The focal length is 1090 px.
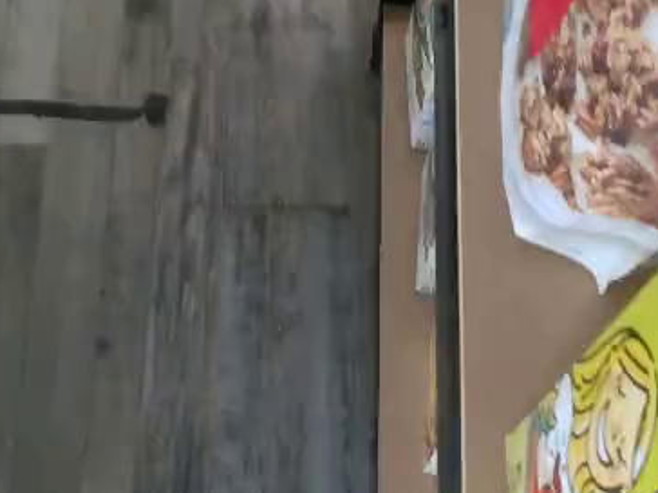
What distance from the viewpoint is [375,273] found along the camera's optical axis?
3.769ft

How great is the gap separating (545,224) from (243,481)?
76.8 centimetres

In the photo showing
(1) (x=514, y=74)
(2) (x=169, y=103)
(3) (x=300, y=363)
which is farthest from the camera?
(2) (x=169, y=103)

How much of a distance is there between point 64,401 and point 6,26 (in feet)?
1.455

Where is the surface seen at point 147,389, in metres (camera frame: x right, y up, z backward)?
(-0.178, -0.141, -1.092)

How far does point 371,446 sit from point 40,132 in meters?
0.490

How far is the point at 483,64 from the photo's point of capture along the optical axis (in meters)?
0.383

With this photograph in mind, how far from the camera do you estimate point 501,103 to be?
356 millimetres

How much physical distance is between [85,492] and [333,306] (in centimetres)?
30.1

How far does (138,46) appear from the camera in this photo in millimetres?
1260

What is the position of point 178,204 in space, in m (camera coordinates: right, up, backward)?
(-0.158, 0.043, -1.177)

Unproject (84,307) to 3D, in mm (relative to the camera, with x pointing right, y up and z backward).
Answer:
(-245, -63, -1128)

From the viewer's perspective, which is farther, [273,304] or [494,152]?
[273,304]

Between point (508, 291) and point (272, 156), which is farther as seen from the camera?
point (272, 156)

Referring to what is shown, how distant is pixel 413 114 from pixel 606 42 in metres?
0.844

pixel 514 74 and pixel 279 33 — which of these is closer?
pixel 514 74

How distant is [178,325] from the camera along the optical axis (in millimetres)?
1120

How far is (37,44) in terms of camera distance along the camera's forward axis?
1.260 meters

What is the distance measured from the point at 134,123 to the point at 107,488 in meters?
0.398

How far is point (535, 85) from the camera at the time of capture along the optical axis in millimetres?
326

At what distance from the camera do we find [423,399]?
101.4 cm

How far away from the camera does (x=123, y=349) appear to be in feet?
3.640

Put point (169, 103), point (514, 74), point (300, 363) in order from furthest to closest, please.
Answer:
1. point (169, 103)
2. point (300, 363)
3. point (514, 74)
